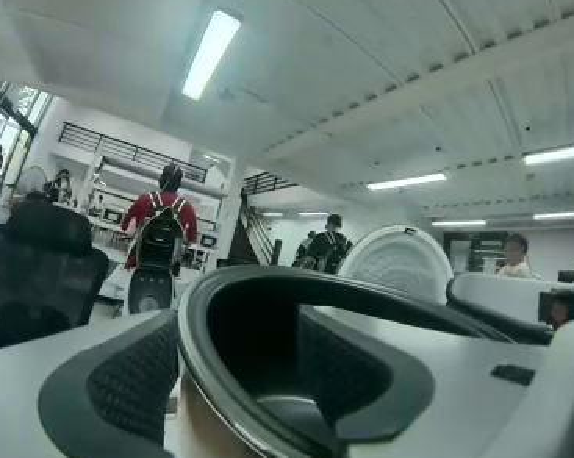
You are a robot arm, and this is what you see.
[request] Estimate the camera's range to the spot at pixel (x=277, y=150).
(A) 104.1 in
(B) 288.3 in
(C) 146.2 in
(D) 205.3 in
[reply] (C) 146.2 in
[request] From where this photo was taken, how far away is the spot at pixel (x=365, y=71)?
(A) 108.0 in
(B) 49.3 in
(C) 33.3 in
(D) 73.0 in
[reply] (D) 73.0 in
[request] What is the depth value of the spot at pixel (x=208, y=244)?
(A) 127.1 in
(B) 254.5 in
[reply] (A) 127.1 in
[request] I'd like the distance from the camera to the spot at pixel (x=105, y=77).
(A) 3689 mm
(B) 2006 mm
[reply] (B) 2006 mm
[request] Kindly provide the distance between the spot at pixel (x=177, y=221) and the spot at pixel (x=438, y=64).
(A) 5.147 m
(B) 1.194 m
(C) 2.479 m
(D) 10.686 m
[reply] (C) 2.479 m
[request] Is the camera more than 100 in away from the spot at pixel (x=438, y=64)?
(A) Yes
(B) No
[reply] (B) No
